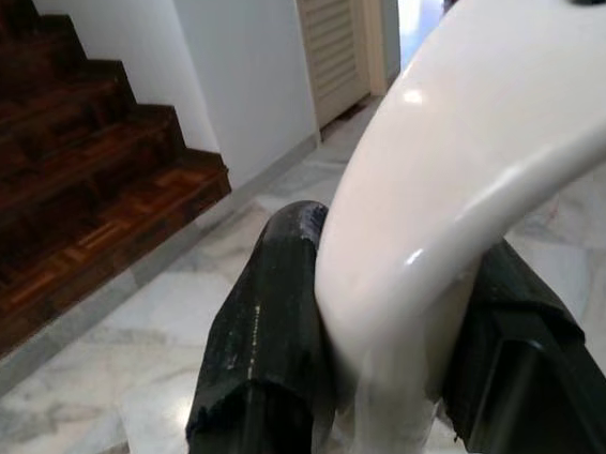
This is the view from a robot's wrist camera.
Range to the spot at [308, 245]? (in metres) Reply in plain English.

0.070 metres, roughly.

Estimate how far from the lens the spot at [324, 247] is. (in metres) Reply in plain English.

Looks like 0.062 metres.

How far into the scene is the spot at [570, 175], counting from the camera? (in metres) Reply in plain English.

Roughly 0.065 metres from the viewpoint.

I'm checking: the spot at [108, 423] further than 2.5 metres from the camera?

no

Determine whether the spot at [73, 453] is positioned at a distance of less than 1.7 metres from the camera.

yes

